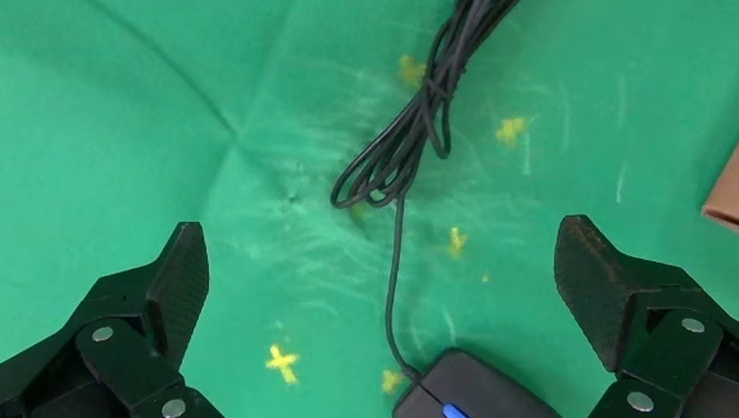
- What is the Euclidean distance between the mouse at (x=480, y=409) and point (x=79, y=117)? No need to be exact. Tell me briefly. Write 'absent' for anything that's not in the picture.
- Roughly 24 cm in a straight line.
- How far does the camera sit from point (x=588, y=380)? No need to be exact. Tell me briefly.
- That's 32 cm.
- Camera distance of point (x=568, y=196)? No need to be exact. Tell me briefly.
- Depth: 28 cm.
